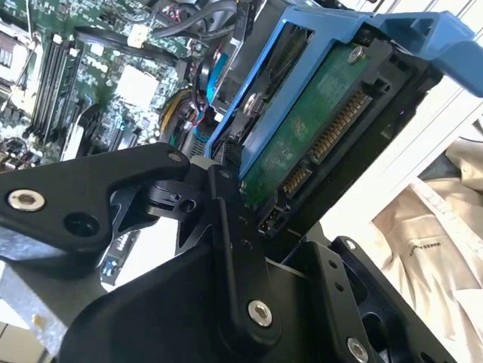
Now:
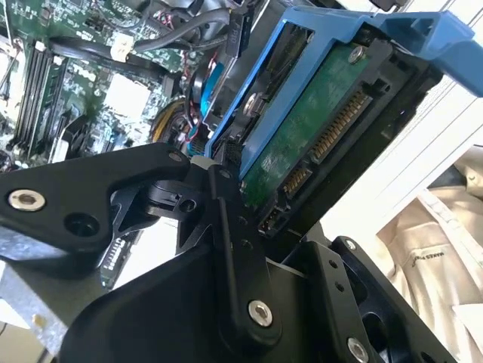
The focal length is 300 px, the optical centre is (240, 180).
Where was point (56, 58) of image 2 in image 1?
[72, 50]
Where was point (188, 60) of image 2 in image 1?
[194, 52]
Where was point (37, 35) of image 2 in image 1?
[54, 29]
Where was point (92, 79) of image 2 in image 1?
[104, 70]
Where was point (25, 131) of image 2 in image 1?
[40, 120]
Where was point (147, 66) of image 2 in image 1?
[161, 52]
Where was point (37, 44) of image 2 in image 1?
[55, 37]
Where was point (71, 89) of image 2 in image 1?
[84, 80]
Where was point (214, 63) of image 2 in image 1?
[219, 54]
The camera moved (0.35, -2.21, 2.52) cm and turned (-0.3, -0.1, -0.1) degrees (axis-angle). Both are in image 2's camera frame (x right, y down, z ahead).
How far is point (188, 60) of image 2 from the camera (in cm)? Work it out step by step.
Same point in image 1: (194, 52)
Lens distortion: small
Corrected for the turn = (194, 52) rotated by (0.3, 0.1, 0.1) degrees = (195, 50)
Disparity in y = 50 - 60 = -10 px
Pixels from centre = 50 - 180 = -130 px
Depth = (focal length · move down - pixels from centre · move ahead) / disparity = (300 · (-2.21) - (-130) · 2.52) / (-10) = (-663 - (-327.6)) / (-10) = -335.4 / (-10) = 33.5 cm
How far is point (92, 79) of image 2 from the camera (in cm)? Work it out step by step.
Same point in image 1: (104, 70)
Lens distortion: small
Corrected for the turn = (104, 70) rotated by (0.3, 0.1, 0.1) degrees = (105, 68)
Disparity in x = 105 - 92 = 13 px
Pixels from centre = 105 - 240 = -135 px
Depth = (focal length · move right - pixels from centre · move ahead) / disparity = (300 · 0.35 - (-135) · 2.52) / 13 = (105 - (-340.2)) / 13 = 445.2 / 13 = 34.2 cm
